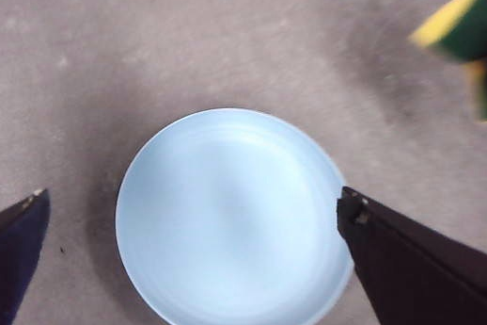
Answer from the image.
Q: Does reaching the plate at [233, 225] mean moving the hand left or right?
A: right
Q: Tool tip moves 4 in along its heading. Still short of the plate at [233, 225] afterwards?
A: yes
